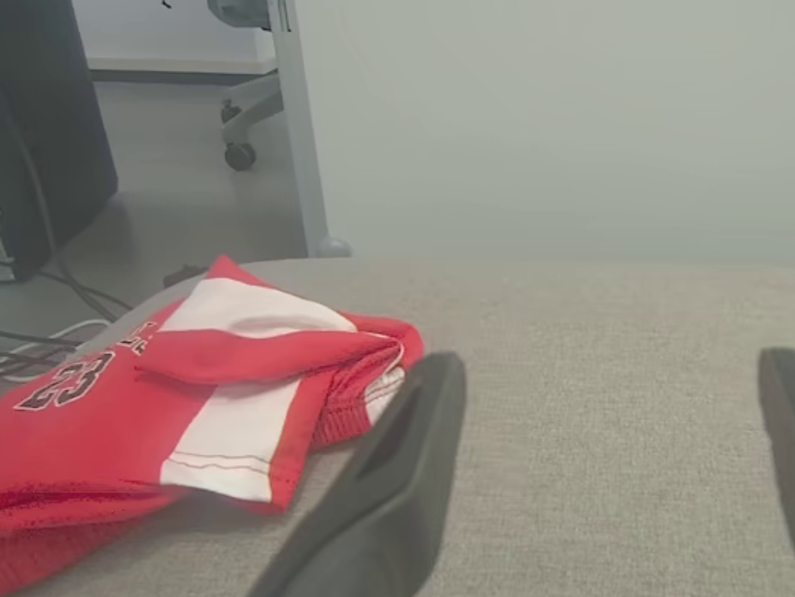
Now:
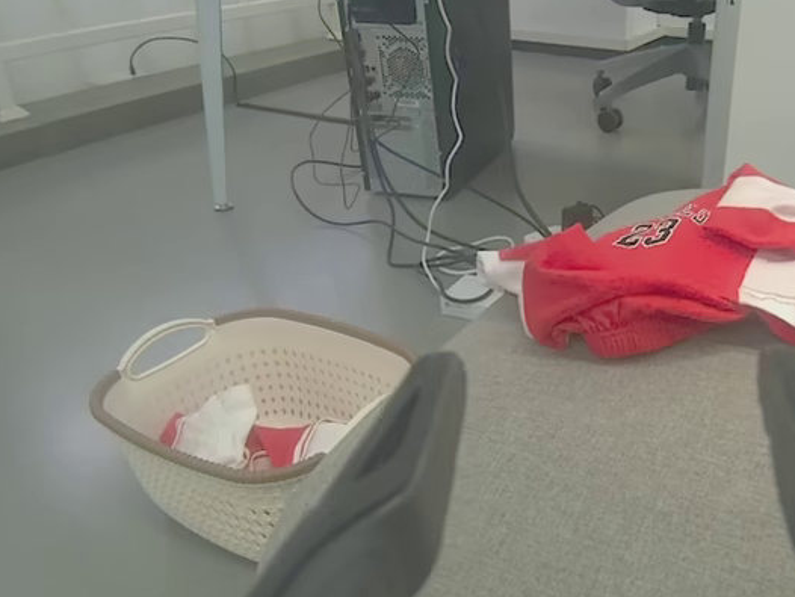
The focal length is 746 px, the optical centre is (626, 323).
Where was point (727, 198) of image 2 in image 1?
[175, 317]
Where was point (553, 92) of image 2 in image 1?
[178, 128]
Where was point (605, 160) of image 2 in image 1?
[238, 204]
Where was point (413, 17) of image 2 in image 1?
out of view
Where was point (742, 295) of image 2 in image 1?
[168, 468]
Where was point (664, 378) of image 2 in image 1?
out of view
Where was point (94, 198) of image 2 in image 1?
out of view
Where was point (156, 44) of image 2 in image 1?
out of view
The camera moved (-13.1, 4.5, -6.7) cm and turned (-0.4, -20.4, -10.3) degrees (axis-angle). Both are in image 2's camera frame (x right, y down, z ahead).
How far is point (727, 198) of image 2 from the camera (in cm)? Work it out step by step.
Match in image 1: (175, 317)
Lens distortion: small
Without the rotation = (175, 317) rotated by (0.4, 20.4, 10.3) degrees = (490, 265)
Shift in x = 490 - 727 = -237 px
Pixels from centre = 490 - 626 = -136 px
Depth = (focal length × move right - pixels from centre × move ahead) / shift = (746 × (-13.1) - (-136) × (-6.7)) / (-237) = (-9772.6 - 911.2) / (-237) = -10683.8 / (-237) = 45.1 cm
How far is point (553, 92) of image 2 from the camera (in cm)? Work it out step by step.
Match in image 1: (178, 128)
Lens distortion: too large to triangulate
Depth by eye ≈ 258.5 cm
